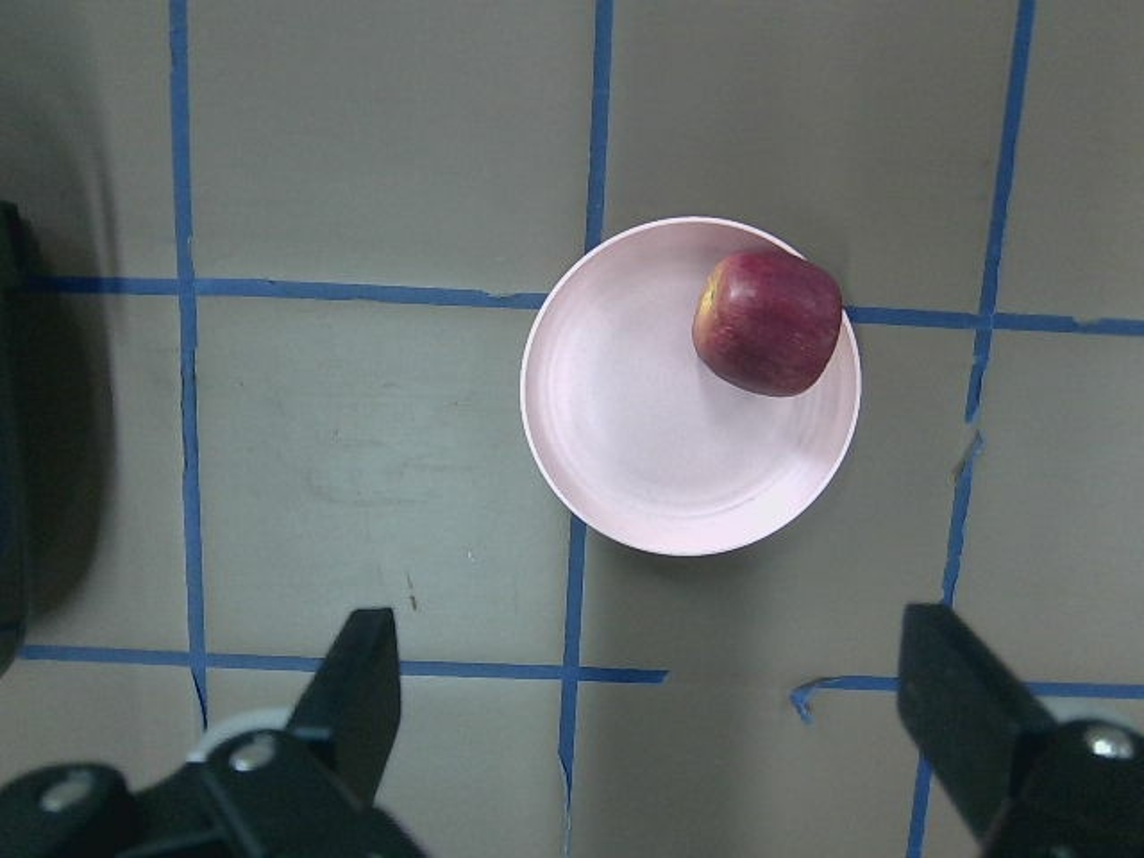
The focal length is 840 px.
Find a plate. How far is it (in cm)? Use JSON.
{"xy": [628, 447], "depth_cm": 50.9}
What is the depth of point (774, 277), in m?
0.429
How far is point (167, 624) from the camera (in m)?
0.528
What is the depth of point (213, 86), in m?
0.474
